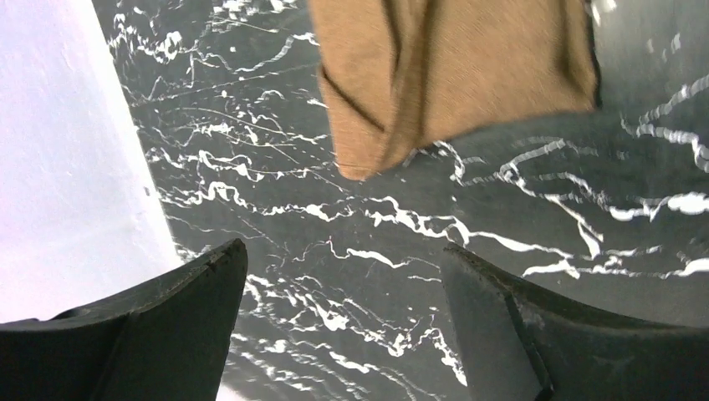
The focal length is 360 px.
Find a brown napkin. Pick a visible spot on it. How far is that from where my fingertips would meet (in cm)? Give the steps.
Where the fingertips would meet: at (342, 247), depth ≈ 14.9 cm
Brown napkin: at (441, 67), depth ≈ 20.2 cm
Ahead = object depth − fingertip depth = 20.2 − 14.9 = 5.3 cm
Right of the fingertips ≈ 5.5 cm
Down from the fingertips ≈ -9.5 cm
Total distance = √(ahead² + right² + down²) = √(5.3² + 5.5² + (-9.5)²) = 12.2 cm
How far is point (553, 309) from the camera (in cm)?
7.8
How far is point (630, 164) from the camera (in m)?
0.175
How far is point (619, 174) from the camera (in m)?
0.180
